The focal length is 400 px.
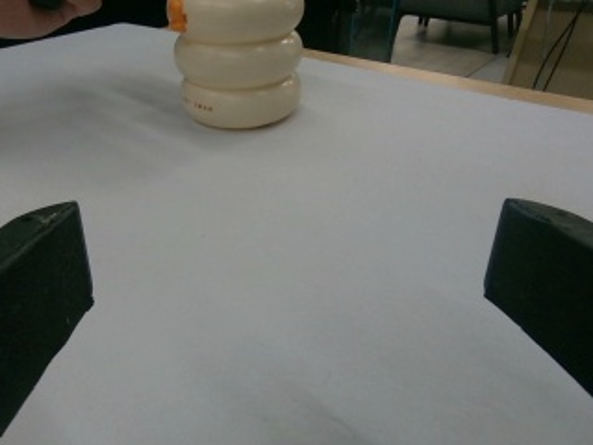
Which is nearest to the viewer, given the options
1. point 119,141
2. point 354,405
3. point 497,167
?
point 354,405

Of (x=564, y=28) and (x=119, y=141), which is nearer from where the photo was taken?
(x=119, y=141)

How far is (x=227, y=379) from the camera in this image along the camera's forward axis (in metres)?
0.148

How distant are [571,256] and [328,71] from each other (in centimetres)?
40.7

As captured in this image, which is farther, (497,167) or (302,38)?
(302,38)

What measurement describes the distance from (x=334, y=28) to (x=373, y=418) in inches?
64.03

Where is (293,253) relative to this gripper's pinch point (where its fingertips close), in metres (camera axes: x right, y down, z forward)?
(0.000, 0.009, 0.092)

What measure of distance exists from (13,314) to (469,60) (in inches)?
130.65

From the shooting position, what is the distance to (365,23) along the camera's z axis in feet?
7.493

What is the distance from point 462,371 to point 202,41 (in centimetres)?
25.5

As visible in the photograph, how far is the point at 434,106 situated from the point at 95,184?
286mm

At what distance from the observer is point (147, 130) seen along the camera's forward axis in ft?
1.042

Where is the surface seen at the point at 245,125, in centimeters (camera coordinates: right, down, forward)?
(-4.0, -7.6, 31.4)

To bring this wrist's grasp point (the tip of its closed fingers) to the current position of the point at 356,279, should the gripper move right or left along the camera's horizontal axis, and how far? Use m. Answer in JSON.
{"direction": "right", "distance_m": 0.029}

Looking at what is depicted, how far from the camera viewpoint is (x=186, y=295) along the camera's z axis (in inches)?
7.06

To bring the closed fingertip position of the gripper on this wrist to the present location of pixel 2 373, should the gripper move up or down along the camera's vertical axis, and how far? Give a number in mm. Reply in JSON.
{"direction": "down", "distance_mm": 17}

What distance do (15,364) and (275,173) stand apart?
216 mm

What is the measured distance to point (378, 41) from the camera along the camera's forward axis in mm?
2166

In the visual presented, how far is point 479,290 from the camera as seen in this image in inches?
7.38

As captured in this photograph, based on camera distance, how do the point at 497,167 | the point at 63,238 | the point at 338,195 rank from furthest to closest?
the point at 497,167, the point at 338,195, the point at 63,238

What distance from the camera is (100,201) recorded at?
237 mm

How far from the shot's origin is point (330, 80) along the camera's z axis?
1.374ft

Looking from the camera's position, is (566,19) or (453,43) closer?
(566,19)

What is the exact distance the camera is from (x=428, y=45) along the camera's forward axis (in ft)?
10.585

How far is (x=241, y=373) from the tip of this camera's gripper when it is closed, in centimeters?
6.5

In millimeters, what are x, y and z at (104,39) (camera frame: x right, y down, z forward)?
(-279, -266, 559)

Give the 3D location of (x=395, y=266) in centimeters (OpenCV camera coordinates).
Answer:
(4.7, 2.1, 19.9)
